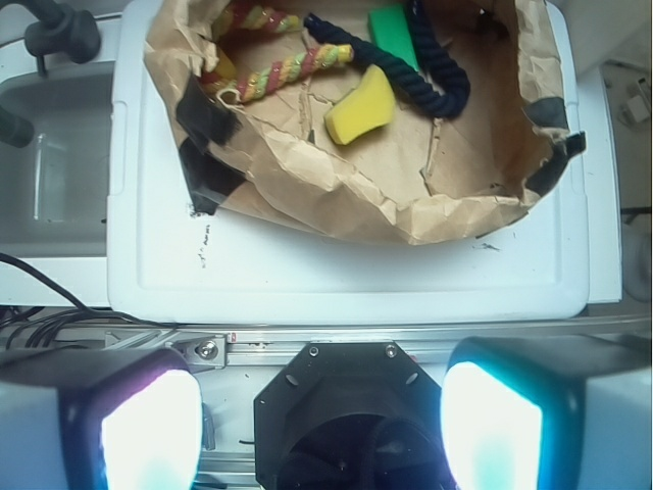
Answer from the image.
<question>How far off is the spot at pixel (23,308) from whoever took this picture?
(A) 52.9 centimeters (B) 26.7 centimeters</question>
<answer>(B)</answer>
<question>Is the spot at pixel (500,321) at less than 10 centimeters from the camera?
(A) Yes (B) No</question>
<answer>(B)</answer>
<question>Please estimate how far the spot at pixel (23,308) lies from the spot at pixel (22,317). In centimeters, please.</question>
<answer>0.8 centimeters</answer>
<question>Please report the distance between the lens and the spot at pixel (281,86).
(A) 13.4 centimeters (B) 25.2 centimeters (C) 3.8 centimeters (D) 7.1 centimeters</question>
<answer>(B)</answer>
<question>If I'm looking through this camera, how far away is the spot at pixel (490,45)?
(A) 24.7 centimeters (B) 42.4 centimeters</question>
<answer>(A)</answer>
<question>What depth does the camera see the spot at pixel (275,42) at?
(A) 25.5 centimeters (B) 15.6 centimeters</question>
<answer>(A)</answer>
